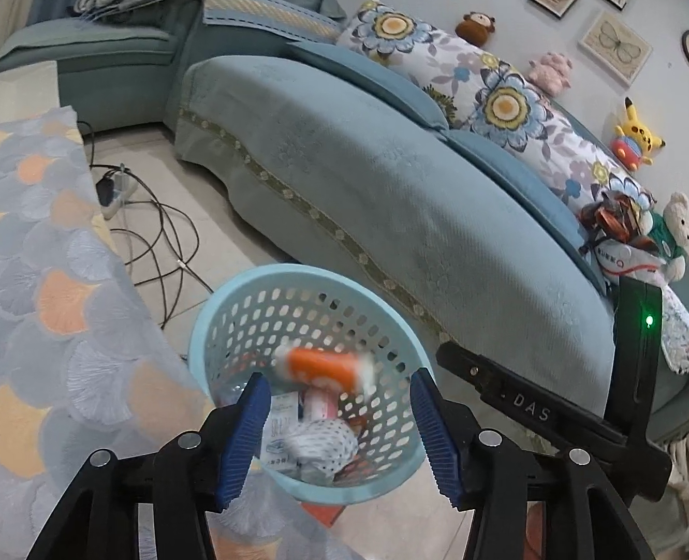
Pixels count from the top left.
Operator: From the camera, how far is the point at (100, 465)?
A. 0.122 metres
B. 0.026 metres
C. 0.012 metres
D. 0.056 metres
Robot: D
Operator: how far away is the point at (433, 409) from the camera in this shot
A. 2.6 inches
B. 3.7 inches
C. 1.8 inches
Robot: B
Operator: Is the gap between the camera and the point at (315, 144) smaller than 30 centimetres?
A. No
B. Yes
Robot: A
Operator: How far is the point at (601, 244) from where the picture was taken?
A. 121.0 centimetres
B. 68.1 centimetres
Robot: B
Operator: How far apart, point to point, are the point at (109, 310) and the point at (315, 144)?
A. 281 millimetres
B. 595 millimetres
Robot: B
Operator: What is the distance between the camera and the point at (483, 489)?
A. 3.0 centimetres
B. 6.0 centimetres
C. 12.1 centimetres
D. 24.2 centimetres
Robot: B
